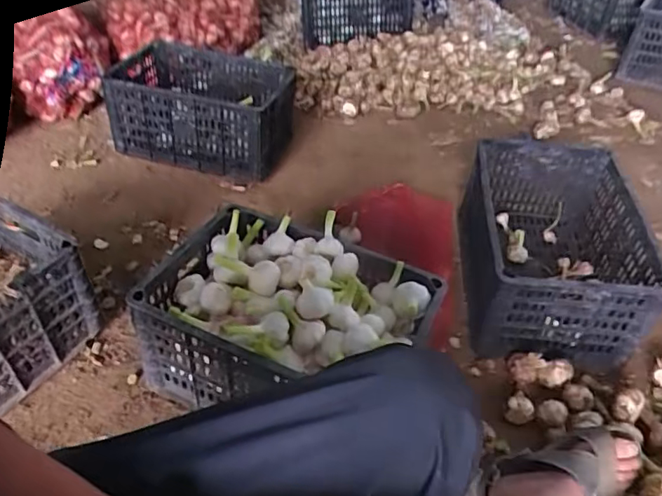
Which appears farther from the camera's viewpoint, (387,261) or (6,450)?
(387,261)

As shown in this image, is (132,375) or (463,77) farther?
(463,77)

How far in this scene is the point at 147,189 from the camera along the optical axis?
4.491 feet

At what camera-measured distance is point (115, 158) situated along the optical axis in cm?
146.2

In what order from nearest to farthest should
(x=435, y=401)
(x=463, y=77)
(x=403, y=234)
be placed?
(x=435, y=401)
(x=403, y=234)
(x=463, y=77)

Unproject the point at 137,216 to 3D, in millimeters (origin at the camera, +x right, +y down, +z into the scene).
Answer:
(-469, -77, 1298)

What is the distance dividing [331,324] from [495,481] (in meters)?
0.325

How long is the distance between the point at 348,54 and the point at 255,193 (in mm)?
726

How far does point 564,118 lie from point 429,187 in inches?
26.22

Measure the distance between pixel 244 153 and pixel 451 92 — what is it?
0.840m

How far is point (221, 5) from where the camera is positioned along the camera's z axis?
1.915 m

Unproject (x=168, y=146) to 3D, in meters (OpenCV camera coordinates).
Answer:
(-0.433, -0.270, 1.431)

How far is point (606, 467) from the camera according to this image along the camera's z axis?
2.502ft

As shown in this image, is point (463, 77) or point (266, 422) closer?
point (266, 422)

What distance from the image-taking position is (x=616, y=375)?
1073mm

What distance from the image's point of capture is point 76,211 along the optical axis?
1.307 meters

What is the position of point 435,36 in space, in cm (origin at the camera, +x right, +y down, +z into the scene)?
(36.2, -73.2, 185.2)

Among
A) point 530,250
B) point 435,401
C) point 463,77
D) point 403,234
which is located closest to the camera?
point 435,401

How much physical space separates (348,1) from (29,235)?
4.631 ft

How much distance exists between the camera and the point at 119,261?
118.7 centimetres

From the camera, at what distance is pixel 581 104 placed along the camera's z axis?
1933 millimetres

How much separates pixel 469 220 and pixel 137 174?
0.865 m

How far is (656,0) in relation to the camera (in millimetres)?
2029
